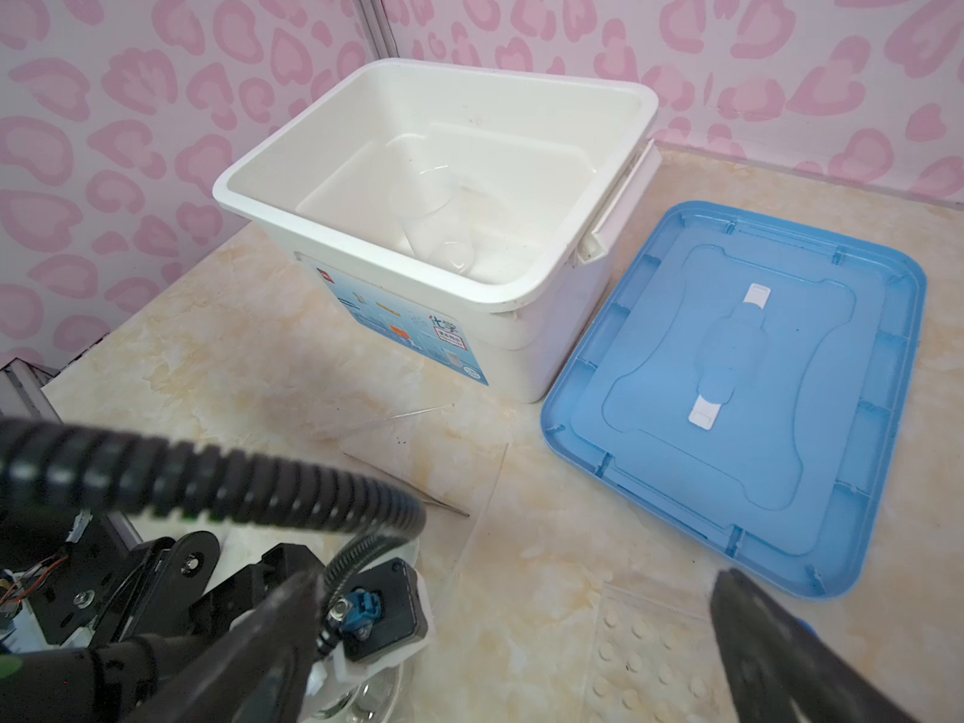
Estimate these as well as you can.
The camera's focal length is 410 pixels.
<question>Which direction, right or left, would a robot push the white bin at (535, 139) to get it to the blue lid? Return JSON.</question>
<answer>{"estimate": "right"}</answer>
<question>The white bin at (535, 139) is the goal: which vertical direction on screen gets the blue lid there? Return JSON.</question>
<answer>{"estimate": "up"}</answer>
